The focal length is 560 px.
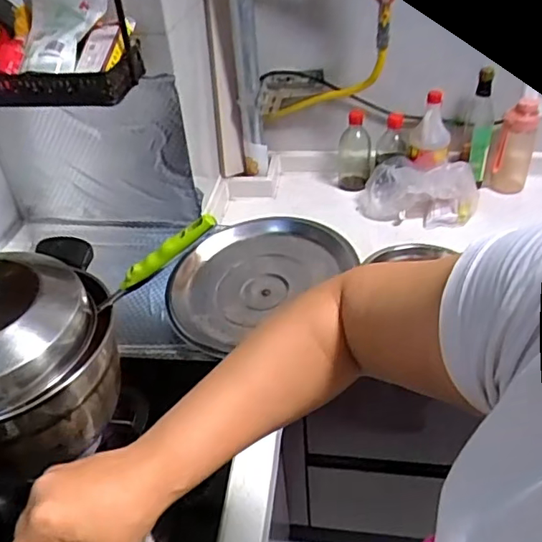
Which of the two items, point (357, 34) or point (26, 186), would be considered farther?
point (26, 186)

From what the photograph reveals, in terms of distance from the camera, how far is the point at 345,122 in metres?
1.401

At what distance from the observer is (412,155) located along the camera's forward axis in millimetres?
1319

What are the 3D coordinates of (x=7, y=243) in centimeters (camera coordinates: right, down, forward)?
(-68.8, -7.2, 145.5)

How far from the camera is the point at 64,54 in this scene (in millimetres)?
1005

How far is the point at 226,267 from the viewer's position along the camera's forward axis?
1.198 metres

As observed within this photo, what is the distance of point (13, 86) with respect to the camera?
1.011 meters

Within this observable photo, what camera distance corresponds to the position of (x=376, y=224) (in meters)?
1.351

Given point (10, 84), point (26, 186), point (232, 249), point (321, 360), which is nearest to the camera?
point (321, 360)

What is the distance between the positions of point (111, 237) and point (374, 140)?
0.714 metres

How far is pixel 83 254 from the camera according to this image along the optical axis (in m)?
0.881

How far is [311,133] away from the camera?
1.486 m

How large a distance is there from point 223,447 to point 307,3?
3.299ft

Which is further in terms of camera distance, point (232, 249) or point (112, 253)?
point (112, 253)

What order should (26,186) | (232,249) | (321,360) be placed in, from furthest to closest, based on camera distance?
(26,186)
(232,249)
(321,360)

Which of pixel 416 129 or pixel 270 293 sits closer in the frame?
pixel 270 293

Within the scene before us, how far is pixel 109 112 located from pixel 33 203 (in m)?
0.376

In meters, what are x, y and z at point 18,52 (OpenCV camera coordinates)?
(-0.470, -0.406, 1.036)

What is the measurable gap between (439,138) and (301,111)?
366 mm

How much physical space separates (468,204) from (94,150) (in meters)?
0.906

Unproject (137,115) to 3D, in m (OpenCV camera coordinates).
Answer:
(-0.301, -0.350, 1.255)

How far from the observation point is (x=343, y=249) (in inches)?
43.02

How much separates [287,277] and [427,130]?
0.481 metres
